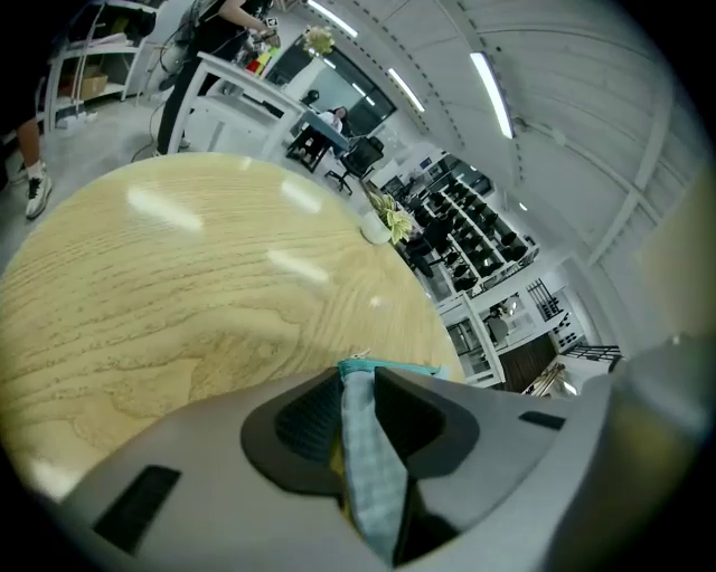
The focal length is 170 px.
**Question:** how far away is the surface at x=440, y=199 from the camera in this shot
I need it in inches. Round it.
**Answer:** Roughly 111 inches.

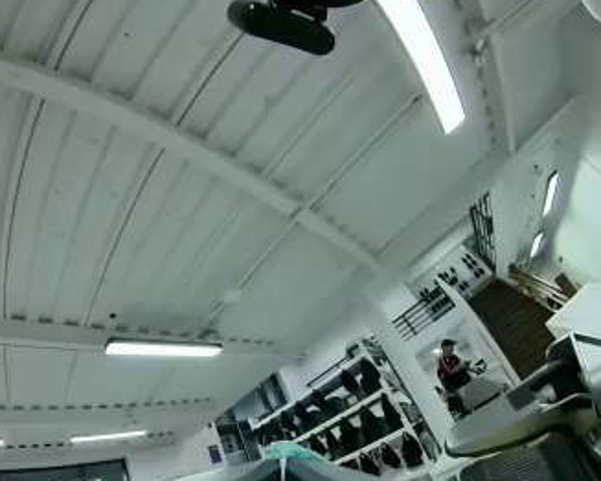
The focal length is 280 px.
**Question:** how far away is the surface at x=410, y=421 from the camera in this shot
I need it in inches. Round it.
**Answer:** Roughly 86 inches.

